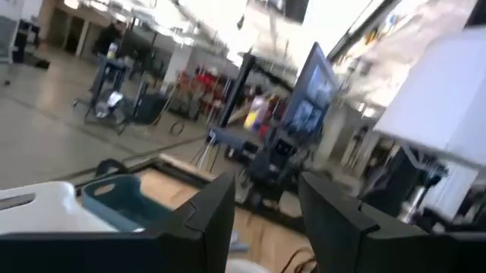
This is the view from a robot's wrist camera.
In the wrist view, how should the gripper be shifted to sit in line with the white plastic bin at column 53, row 214? Just 12.7 inches to the left and 7.7 inches down.
What's the depth of the white plastic bin at column 53, row 214 in this frame? I'd estimate 15.5 inches.
